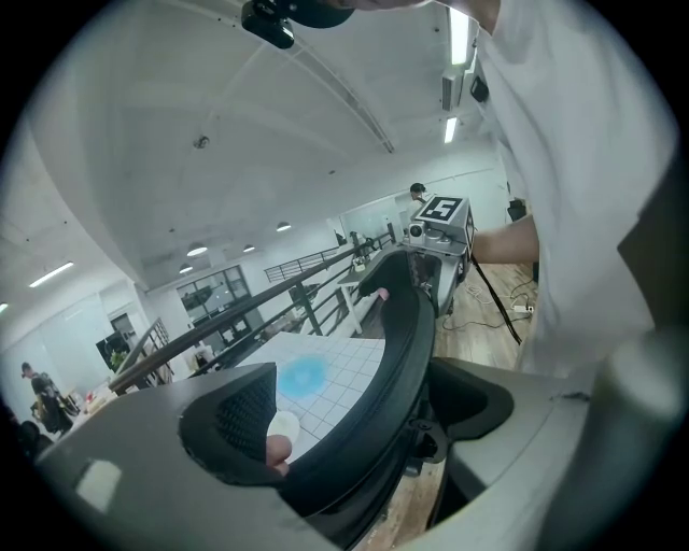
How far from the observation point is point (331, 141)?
9.640 feet

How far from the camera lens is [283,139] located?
2.362 meters

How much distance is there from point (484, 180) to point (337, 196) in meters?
4.367

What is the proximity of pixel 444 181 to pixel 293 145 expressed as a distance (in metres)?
3.876

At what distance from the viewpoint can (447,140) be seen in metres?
2.632

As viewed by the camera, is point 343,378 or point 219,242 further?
point 219,242

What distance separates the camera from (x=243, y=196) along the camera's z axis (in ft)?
11.507

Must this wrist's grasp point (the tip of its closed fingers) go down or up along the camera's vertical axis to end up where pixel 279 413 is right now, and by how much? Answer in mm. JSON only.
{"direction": "down", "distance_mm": 400}

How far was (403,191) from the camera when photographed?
4297 millimetres

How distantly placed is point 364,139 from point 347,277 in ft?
11.441

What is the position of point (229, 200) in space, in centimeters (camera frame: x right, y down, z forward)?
(-291.1, -190.7, 335.0)

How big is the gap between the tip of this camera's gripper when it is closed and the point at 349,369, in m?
0.544

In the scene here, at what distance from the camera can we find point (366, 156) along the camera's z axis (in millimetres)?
4056

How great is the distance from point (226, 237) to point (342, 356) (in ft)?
19.527

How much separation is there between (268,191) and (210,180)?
5.344 ft

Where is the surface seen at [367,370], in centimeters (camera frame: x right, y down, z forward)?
(7.7, 33.9, 53.5)

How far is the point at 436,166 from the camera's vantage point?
3.623 m

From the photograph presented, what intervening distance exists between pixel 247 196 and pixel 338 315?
12.657 ft

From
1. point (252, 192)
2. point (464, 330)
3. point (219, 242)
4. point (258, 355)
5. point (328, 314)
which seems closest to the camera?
point (258, 355)

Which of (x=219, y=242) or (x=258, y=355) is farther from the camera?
(x=219, y=242)

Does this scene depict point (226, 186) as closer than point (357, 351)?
No

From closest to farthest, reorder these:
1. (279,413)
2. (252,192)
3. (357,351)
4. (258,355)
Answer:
(279,413) → (357,351) → (258,355) → (252,192)

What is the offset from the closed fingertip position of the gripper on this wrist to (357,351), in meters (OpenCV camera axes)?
(0.042, 0.264, 0.544)

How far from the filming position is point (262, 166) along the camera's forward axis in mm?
2836

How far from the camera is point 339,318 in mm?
2099

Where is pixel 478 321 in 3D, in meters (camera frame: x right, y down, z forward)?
(1.410, 0.476, 1.426)

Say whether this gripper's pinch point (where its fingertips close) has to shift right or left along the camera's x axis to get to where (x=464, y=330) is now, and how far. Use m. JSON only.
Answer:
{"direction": "right", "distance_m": 1.197}
